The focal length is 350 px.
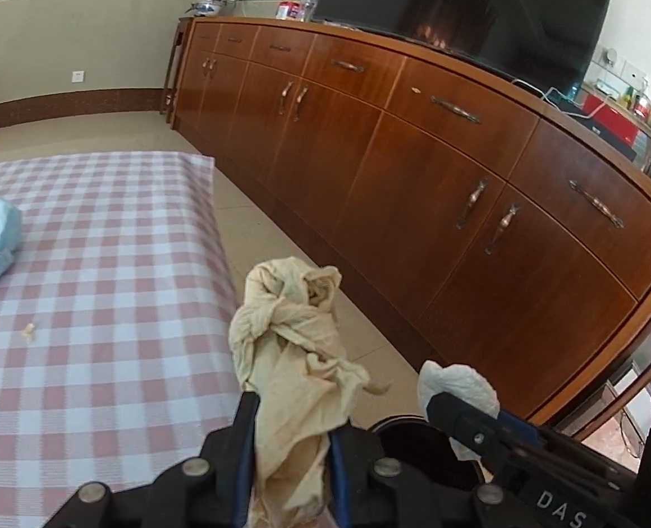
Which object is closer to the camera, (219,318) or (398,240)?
(219,318)

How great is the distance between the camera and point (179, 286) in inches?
8.84

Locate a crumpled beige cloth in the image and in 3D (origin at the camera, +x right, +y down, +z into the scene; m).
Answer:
[294,360], at (-0.010, 0.031, 0.107)

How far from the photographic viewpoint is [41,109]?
1.585 metres

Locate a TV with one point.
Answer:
(463,18)

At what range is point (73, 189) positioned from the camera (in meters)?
0.286

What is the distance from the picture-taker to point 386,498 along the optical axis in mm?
64

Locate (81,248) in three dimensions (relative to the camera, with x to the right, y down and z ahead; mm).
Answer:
(-191, -20, 222)

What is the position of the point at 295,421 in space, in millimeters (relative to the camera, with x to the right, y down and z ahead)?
(-8, 44, 88)

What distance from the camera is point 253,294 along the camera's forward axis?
126 millimetres

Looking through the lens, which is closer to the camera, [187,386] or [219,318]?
[187,386]

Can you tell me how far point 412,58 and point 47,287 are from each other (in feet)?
2.959

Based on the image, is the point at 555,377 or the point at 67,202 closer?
the point at 67,202

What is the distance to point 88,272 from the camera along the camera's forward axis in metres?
0.205

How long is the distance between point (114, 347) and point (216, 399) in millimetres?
69

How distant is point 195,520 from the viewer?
52mm

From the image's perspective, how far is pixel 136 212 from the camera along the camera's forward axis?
282 millimetres

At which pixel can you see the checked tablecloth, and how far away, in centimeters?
(47, 354), 14.4 centimeters

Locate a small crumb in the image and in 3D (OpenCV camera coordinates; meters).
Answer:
(29, 330), at (-0.181, 0.034, 0.149)

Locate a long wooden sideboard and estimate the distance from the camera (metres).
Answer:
(468,169), 0.718 metres

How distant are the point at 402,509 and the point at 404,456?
1.795 ft

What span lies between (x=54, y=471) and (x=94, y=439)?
2.8 centimetres
